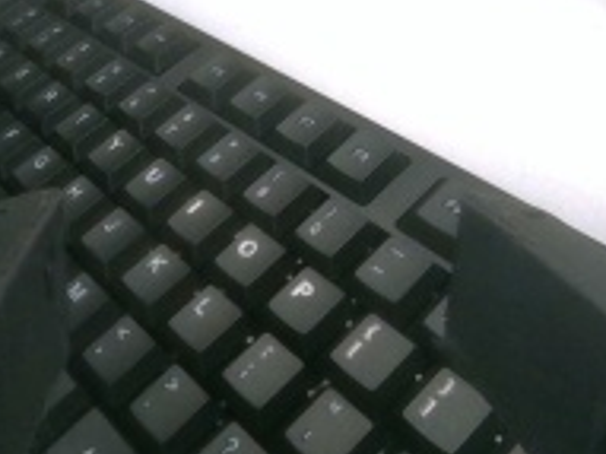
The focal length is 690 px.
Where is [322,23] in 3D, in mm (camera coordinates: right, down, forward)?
(7, -75, 256)

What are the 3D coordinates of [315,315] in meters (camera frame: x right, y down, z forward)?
(0.002, 0.020, 0.157)

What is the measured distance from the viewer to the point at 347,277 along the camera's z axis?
166mm

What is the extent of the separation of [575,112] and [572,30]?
3.9 cm

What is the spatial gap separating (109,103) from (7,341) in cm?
15.3

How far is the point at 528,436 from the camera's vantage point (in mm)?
87

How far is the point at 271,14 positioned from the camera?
0.863 feet

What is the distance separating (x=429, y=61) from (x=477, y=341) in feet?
0.521

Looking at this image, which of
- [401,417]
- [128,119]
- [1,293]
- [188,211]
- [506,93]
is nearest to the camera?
[1,293]

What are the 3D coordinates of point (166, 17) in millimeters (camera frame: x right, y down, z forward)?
(-48, -73, 234)

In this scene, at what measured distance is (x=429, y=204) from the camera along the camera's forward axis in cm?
17.1

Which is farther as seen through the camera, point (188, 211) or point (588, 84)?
point (588, 84)

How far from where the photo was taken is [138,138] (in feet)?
0.669

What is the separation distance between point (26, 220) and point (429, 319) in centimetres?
9.6

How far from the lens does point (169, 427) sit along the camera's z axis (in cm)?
14.5

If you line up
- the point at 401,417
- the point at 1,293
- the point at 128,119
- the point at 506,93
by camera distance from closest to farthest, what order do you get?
the point at 1,293 < the point at 401,417 < the point at 128,119 < the point at 506,93

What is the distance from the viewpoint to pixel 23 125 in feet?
0.680

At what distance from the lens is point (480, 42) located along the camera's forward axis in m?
0.241

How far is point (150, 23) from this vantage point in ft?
0.760

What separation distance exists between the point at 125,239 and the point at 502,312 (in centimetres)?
11.1

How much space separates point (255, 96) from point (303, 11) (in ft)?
0.254

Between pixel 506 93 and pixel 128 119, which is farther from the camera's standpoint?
pixel 506 93

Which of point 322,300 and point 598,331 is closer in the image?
point 598,331
